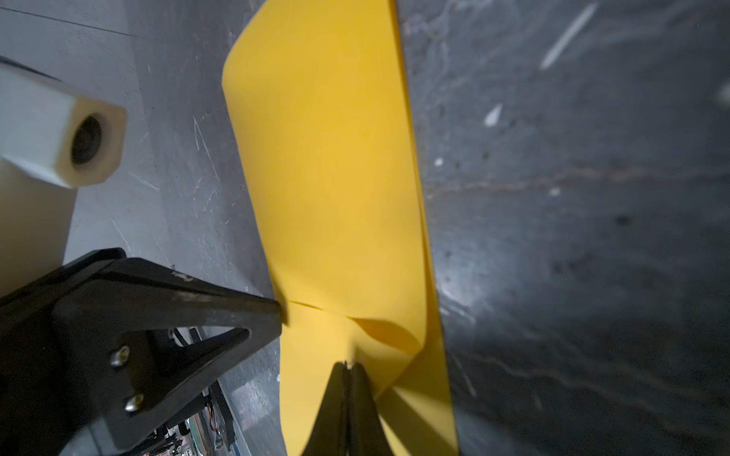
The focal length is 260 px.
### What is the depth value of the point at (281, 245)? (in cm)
11.9

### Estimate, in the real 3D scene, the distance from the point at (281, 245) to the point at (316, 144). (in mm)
54

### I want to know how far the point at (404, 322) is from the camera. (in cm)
7.2

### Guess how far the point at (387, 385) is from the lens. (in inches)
3.1

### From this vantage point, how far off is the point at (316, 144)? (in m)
0.082

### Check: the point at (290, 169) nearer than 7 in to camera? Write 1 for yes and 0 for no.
1

